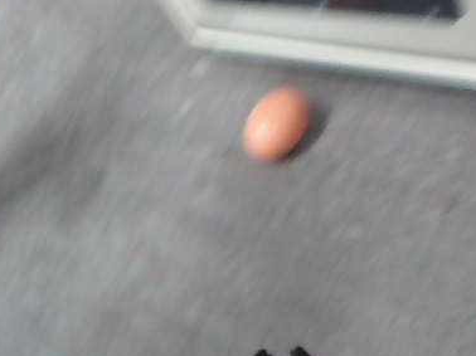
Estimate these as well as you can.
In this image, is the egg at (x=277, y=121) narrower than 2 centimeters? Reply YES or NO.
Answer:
NO.
